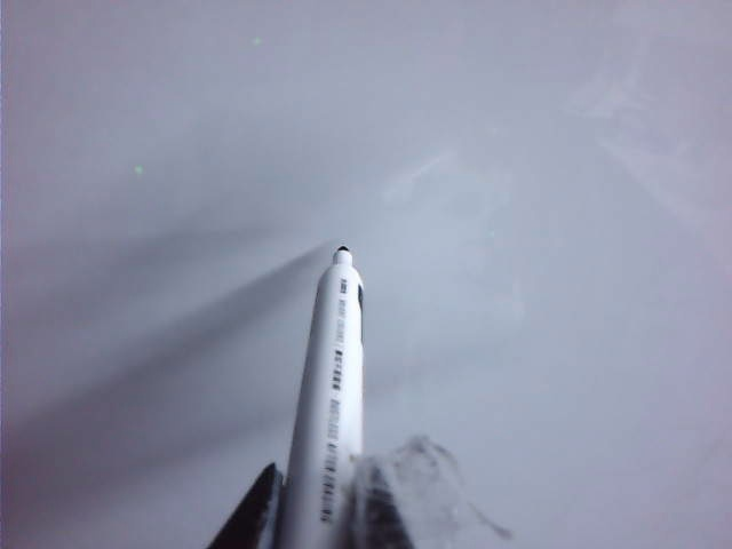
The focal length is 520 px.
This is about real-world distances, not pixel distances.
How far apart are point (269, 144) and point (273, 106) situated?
0.01 metres

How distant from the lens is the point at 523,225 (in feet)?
0.65

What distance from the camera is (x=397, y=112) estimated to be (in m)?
0.19

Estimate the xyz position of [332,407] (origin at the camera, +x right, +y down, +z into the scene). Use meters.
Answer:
(-0.009, 0.029, 0.112)

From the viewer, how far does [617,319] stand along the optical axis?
209 mm

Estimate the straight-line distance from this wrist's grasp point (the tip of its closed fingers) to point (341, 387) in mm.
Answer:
25

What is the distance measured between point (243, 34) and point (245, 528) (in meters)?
0.17

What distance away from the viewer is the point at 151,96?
203 mm

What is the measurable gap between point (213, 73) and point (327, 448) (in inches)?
6.01

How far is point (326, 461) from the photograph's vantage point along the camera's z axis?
0.330 ft

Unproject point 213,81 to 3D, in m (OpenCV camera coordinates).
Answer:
(-0.060, -0.072, 0.198)

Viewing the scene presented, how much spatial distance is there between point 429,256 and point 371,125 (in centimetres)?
5.7

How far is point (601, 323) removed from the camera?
21.1 cm

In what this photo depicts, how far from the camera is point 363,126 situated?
195mm

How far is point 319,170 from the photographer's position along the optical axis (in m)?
0.21

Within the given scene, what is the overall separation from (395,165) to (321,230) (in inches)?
1.62

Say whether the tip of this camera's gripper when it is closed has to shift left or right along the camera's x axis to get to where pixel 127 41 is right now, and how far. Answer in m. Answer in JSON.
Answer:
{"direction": "left", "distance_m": 0.083}

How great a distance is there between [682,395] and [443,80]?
162mm

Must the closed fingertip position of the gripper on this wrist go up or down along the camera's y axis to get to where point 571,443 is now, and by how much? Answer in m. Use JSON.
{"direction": "down", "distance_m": 0.041}

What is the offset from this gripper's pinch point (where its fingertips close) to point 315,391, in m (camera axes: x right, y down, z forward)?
(-0.004, -0.011, 0.020)

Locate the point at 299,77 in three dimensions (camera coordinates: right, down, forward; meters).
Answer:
(-0.027, -0.072, 0.192)

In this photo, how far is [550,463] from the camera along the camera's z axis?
0.25m
